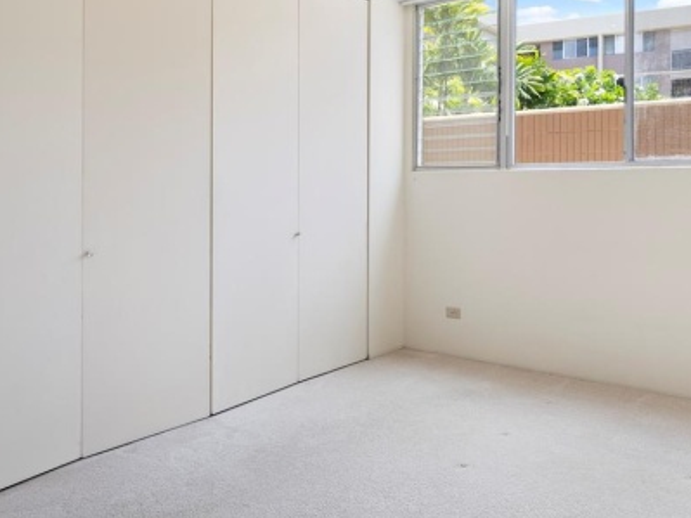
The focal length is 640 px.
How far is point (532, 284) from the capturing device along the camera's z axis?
408 centimetres

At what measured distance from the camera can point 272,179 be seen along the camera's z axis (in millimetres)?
3772

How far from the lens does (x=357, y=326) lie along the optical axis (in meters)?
4.46

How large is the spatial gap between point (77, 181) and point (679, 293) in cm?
313

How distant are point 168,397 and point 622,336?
2.54 metres

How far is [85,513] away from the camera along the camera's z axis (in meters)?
2.55

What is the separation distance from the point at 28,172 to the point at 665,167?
10.5 feet

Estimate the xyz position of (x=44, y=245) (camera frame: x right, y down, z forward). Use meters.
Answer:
(-1.22, -0.07, 2.80)

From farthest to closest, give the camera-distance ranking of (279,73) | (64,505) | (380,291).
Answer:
(380,291), (279,73), (64,505)

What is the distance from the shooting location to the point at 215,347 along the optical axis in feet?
11.6

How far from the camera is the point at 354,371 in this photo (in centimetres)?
425

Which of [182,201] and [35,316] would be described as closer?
[35,316]

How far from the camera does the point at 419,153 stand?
4.70m

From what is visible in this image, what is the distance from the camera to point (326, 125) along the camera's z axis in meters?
4.08

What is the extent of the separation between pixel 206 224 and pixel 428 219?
1772 mm

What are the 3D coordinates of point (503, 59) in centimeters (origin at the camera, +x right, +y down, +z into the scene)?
(109, -137, 417)

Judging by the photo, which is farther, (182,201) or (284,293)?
(284,293)

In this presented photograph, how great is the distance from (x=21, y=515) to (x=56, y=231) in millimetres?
1075

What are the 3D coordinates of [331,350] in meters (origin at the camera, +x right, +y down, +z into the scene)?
(-0.06, 0.58, 4.26)

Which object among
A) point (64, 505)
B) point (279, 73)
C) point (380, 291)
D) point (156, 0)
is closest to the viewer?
point (64, 505)

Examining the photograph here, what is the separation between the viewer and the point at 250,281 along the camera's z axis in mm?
3700

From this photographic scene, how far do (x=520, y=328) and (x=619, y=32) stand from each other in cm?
198

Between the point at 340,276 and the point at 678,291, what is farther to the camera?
the point at 340,276
